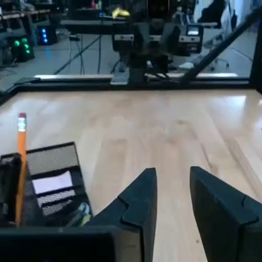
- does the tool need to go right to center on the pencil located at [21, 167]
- No
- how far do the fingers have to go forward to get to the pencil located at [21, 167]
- Approximately 0.104 metres
